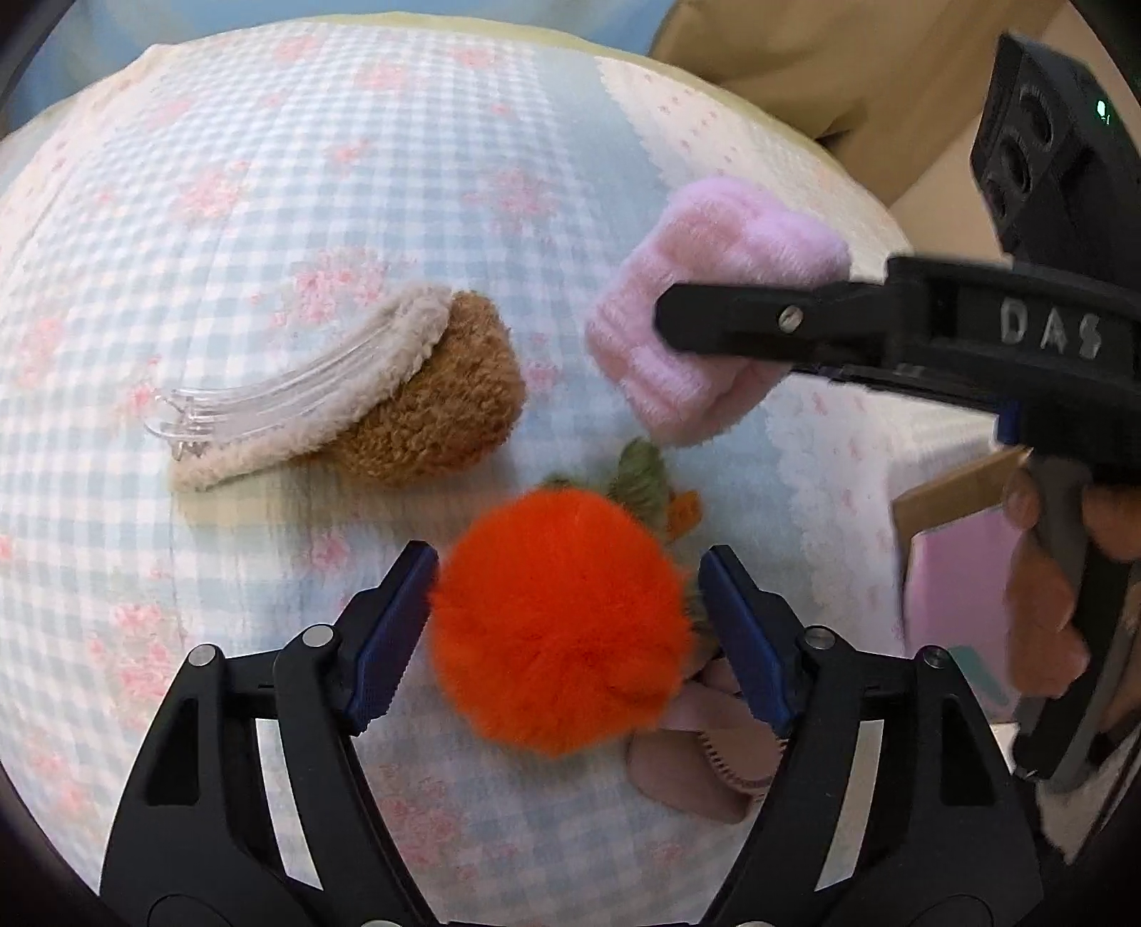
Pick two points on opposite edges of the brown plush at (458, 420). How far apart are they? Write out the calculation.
Actual size ≈ 3.1 cm
Edges: (410, 380), (493, 450)
Apparent size = √((493 − 410)² + (450 − 380)²) = 109 px
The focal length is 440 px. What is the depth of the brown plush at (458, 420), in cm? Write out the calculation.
Depth = focal length × actual size / apparent size = 440 × 3.1 / 109 = 12.5 cm
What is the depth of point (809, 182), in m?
0.44
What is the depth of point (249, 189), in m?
0.14
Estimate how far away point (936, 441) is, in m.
0.31
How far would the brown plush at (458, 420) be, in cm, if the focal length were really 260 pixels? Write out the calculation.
Depth = focal length × actual size / apparent size = 260 × 3.1 / 109 = 7.4 cm
